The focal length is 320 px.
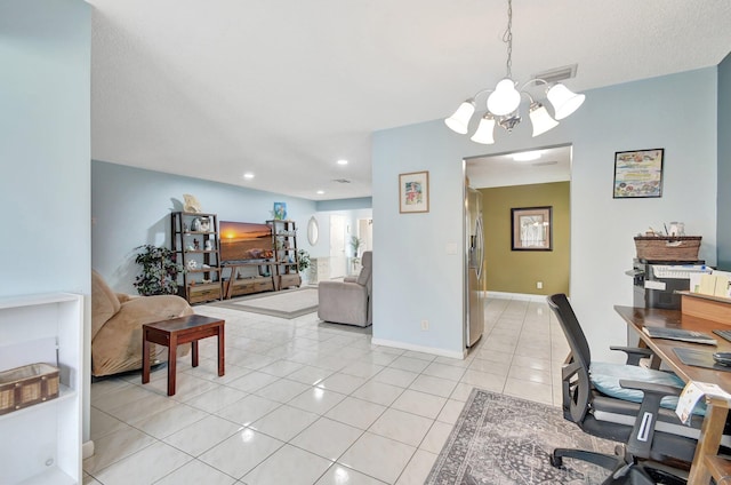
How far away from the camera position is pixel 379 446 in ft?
6.17

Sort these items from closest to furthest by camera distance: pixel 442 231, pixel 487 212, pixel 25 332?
pixel 25 332, pixel 442 231, pixel 487 212

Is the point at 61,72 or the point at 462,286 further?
the point at 462,286

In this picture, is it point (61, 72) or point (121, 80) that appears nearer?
point (61, 72)

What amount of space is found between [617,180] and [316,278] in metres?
7.74

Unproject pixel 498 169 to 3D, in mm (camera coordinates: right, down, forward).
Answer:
(2191, -1194, 5199)

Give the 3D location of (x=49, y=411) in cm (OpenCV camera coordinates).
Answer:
(-160, 85, 160)

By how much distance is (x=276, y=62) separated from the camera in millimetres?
2217

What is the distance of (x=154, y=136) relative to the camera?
3.82 meters

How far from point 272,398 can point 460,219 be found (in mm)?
2343

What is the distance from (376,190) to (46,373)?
9.82ft

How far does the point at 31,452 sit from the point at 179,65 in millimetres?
2421

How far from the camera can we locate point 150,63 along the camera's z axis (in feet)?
7.36

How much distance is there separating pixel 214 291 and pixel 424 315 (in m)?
4.65

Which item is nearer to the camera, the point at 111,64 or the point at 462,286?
the point at 111,64

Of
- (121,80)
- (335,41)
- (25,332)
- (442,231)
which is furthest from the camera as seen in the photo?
(442,231)

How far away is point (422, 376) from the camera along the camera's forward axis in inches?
112

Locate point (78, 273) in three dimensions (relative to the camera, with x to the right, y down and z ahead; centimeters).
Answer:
(-153, 17, 169)

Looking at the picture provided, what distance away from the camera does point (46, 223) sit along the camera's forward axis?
1.58 m

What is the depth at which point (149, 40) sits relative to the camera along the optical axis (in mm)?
1981

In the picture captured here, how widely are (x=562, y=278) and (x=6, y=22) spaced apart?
23.9ft

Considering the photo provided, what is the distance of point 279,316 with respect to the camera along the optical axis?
513cm

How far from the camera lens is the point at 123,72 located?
7.75 feet
